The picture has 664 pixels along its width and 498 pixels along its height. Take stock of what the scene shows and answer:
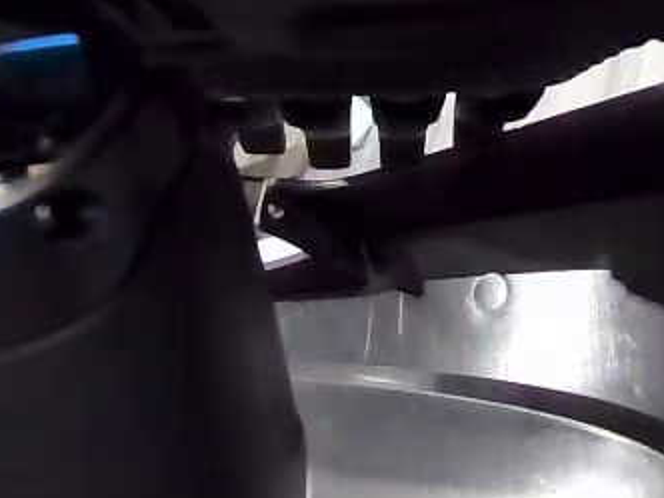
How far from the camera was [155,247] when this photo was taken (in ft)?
0.179

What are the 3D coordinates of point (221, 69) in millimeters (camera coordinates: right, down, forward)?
(-11, -18, 60)

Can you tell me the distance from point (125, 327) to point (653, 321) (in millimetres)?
129

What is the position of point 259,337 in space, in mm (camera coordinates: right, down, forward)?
(-9, 10, 71)

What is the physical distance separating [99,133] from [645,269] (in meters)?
0.129

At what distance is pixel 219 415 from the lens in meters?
0.064

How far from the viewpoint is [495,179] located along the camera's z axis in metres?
0.137

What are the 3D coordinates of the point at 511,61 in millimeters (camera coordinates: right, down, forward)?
(19, -20, 65)

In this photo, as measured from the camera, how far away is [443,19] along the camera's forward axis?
57 millimetres

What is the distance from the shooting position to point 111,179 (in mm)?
50

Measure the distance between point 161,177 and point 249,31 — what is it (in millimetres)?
16

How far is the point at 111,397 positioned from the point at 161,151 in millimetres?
23

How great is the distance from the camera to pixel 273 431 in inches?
2.93

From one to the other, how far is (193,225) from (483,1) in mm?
34

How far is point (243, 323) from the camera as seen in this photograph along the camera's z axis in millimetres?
67

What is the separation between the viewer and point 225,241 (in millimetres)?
62

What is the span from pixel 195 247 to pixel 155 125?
1.2 cm

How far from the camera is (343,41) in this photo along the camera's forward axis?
0.059m
